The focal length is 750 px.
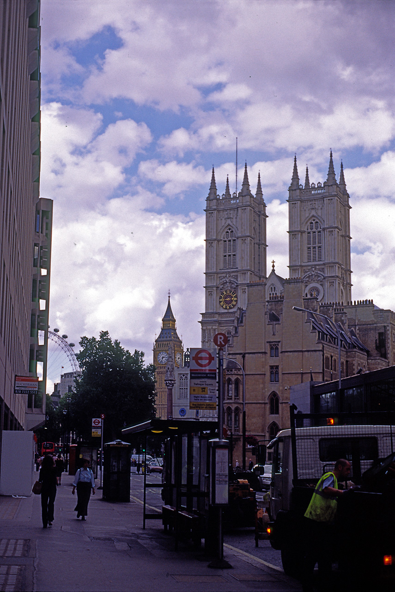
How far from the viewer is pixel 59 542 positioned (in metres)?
15.0

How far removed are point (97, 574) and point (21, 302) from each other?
1375 inches

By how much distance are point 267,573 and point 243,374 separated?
63048 millimetres

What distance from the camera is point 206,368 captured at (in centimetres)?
1526

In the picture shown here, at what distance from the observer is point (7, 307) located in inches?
1268

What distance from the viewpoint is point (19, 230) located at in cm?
3812

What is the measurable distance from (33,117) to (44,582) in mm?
40785

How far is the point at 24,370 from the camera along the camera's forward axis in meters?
52.9

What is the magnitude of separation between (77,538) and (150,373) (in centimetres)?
6402

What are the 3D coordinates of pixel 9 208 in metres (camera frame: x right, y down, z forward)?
(-7.51, -3.47, 29.70)

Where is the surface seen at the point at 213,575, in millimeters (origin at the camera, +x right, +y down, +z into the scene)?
(253, 4505, 12023)

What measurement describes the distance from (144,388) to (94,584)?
6731 cm

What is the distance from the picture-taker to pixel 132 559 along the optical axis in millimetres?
13352

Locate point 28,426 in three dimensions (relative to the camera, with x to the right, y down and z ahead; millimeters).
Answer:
(-14790, 11447, 65375)

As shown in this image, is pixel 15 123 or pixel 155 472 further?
pixel 155 472

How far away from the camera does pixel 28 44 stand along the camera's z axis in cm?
3797

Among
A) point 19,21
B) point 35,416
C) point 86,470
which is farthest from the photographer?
point 35,416

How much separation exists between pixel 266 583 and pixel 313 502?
2.33 m

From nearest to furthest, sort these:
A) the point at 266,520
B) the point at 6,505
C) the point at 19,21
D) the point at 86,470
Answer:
the point at 266,520 < the point at 86,470 < the point at 6,505 < the point at 19,21

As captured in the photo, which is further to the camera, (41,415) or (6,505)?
(41,415)

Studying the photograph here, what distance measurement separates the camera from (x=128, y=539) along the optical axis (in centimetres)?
1658

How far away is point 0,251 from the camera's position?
25.6 m

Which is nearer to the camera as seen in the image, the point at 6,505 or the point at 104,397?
the point at 6,505
